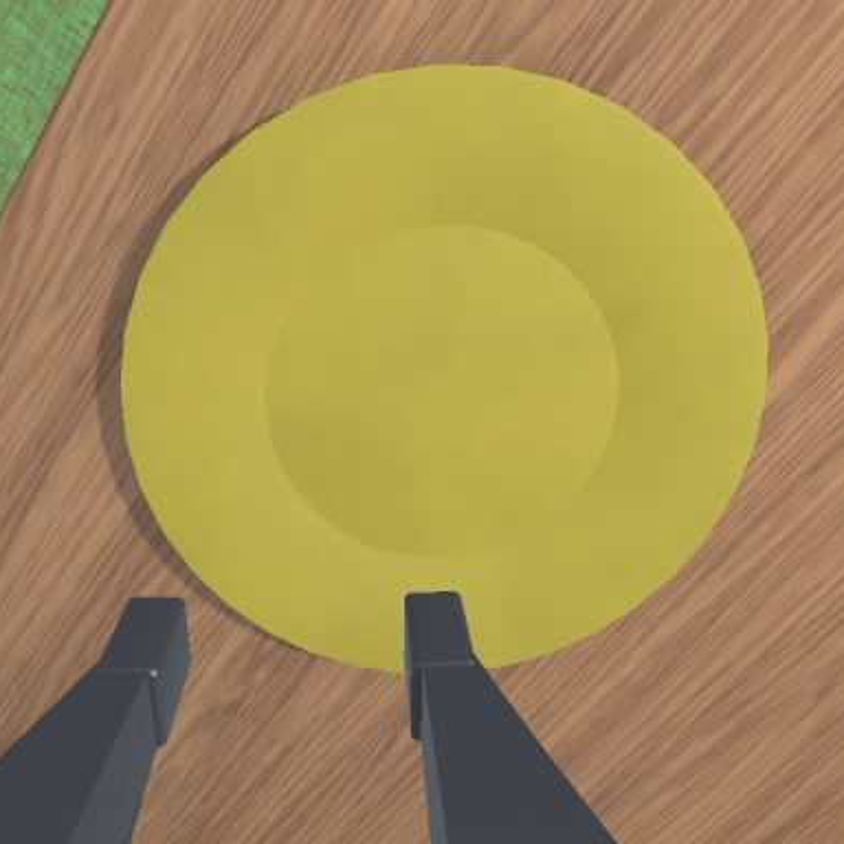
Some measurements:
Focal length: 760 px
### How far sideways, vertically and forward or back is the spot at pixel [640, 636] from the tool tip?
0.134 metres right; 0.140 metres down; 0.182 metres forward

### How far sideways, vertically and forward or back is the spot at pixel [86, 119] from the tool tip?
0.080 metres left; 0.073 metres up; 0.178 metres forward

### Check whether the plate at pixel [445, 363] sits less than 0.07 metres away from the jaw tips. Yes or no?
no

